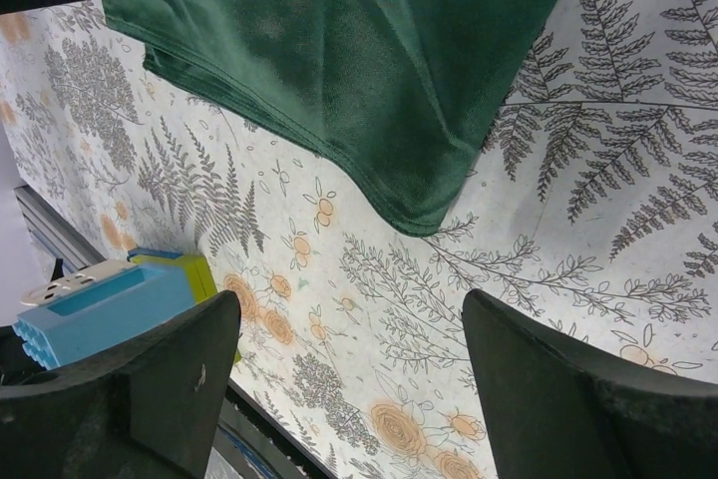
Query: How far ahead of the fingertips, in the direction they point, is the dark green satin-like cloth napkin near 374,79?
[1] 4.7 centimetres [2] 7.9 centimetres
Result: 2
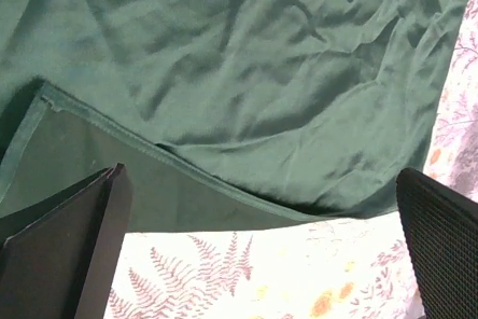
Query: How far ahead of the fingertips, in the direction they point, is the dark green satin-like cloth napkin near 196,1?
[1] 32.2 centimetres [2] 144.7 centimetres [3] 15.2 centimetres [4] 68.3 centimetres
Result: 3
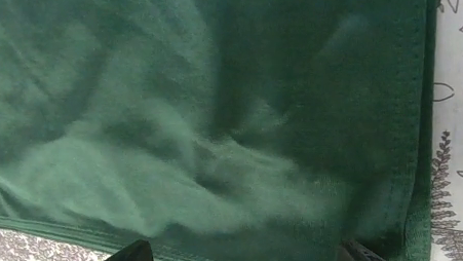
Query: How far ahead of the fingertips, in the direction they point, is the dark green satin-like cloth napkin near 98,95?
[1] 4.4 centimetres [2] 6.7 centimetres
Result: 2
